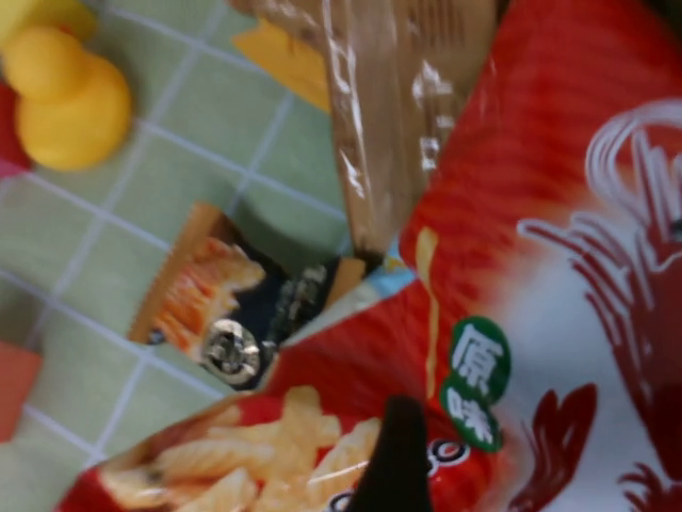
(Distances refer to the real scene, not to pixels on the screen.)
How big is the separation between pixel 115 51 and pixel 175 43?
0.028m

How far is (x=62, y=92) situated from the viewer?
0.250 m

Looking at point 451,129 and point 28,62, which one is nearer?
point 451,129

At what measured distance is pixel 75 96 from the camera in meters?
0.255

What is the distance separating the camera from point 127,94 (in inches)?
10.54

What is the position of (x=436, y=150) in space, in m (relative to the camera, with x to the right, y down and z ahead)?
(0.032, -0.040, 0.214)

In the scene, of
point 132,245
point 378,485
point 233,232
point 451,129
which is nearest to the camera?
point 378,485

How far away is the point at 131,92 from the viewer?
11.16 inches

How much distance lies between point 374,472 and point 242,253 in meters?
0.153

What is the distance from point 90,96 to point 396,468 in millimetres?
223

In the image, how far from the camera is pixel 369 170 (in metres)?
0.221

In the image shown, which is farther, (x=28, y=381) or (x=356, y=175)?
(x=28, y=381)

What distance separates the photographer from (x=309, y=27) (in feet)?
0.759

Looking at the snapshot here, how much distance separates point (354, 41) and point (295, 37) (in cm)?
4.0

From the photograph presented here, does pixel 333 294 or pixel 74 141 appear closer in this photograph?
pixel 333 294

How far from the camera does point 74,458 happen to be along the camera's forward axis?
9.90 inches

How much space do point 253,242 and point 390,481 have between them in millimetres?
183

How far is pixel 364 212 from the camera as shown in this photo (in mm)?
225

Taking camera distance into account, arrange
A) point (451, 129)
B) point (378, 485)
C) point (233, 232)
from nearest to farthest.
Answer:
1. point (378, 485)
2. point (451, 129)
3. point (233, 232)

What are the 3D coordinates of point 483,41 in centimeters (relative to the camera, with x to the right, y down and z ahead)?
(4.6, -7.3, 20.8)

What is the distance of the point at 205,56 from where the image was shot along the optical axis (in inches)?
11.10

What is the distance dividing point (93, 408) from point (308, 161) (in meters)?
0.129

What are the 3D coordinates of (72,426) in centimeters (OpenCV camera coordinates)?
(-10.4, 6.1, 25.5)
